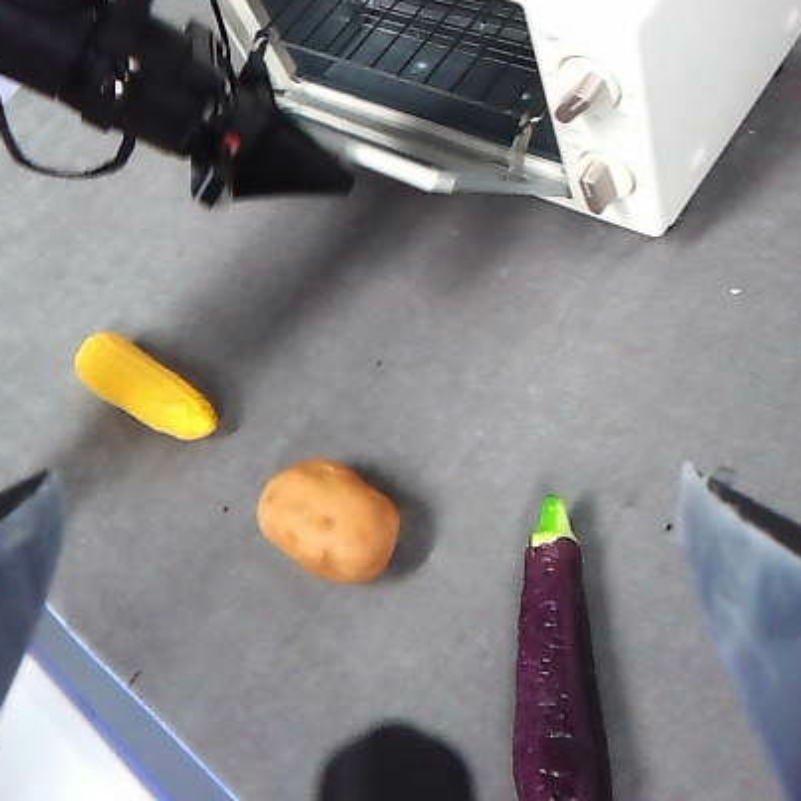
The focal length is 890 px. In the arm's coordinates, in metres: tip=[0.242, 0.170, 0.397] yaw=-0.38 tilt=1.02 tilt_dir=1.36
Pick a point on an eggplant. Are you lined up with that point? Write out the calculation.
Eggplant: at (561, 670)
Spot straight below the gripper: below the image
Error right in the image ≈ -0.003 m
Error up in the image ≈ 0.064 m
Image right, in the arm's axes = (cos(yaw), sin(yaw)) = (cos(-0.38), sin(-0.38)) = (0.929, -0.371)
Image up, in the arm's axes = (-sin(yaw), cos(yaw)) = (0.371, 0.929)
Move = error right × image right + error up × image up = -0.003 × (0.929, -0.371) + 0.064 × (0.371, 0.929) = (0.021, 0.061) m
Goal = tip + move = (0.242, 0.170) + (0.021, 0.061) = (0.263, 0.231) m
Distance to move = √(0.021² + 0.061²) = 0.065 m
Lined up (within 0.02 m)? 0.065 ≥ 0.02, so no
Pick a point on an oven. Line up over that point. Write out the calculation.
Oven: at (567, 8)
Spot straight below the gripper: below the image
Error right in the image ≈ 0.048 m
Error up in the image ≈ 0.328 m
Image right, in the arm's axes = (cos(yaw), sin(yaw)) = (cos(-0.38), sin(-0.38)) = (0.929, -0.371)
Image up, in the arm's axes = (-sin(yaw), cos(yaw)) = (0.371, 0.929)
Move = error right × image right + error up × image up = 0.048 × (0.929, -0.371) + 0.328 × (0.371, 0.929) = (0.166, 0.287) m
Goal = tip + move = (0.242, 0.170) + (0.166, 0.287) = (0.408, 0.457) m
Distance to move = √(0.166² + 0.287²) = 0.332 m
Lined up to begin with (within 0.02 m)? 0.332 ≥ 0.02, so no
